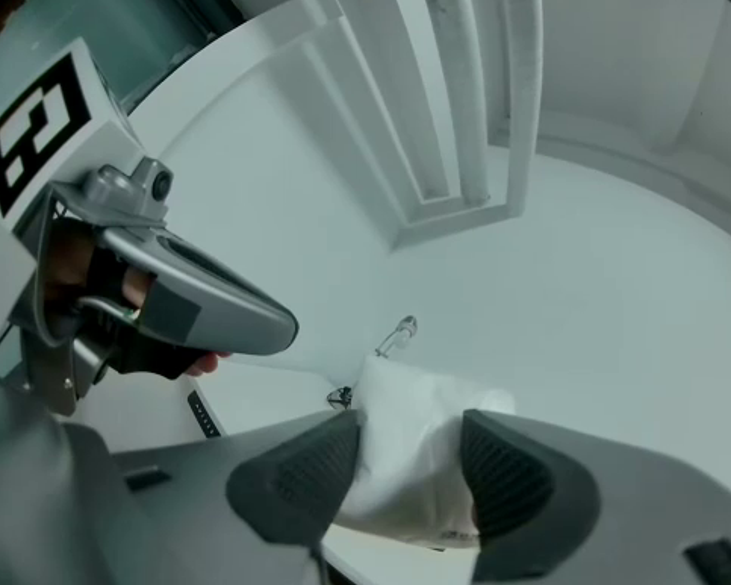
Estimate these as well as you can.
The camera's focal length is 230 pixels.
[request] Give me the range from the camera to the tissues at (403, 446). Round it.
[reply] About 10 centimeters.
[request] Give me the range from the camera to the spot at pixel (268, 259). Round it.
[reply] About 72 centimeters.
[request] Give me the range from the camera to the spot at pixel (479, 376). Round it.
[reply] About 74 centimeters.
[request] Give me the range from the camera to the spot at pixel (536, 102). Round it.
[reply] About 47 centimeters.
